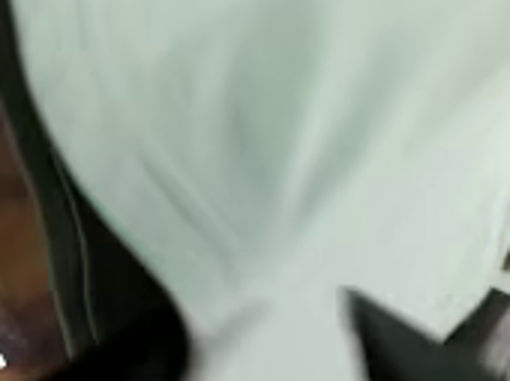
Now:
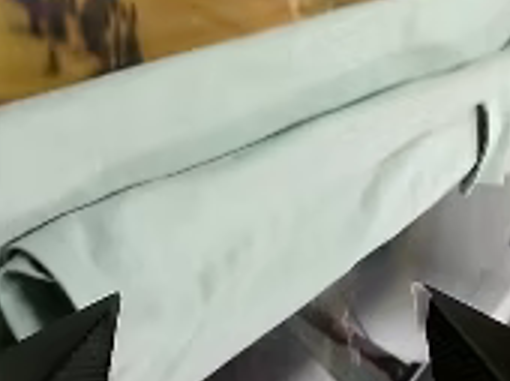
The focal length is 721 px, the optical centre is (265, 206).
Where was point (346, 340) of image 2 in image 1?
on the gripper
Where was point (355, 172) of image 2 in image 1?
out of view
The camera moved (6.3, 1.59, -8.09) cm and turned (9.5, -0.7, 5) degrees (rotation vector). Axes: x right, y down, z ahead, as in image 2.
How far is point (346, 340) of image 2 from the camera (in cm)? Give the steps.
Match in image 1: it moves with the camera, so can't triangulate
Estimated depth ~ 14.9 cm
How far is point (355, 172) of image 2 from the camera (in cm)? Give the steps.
Match in image 1: out of view, so can't triangulate
Estimated depth ~ 40.1 cm
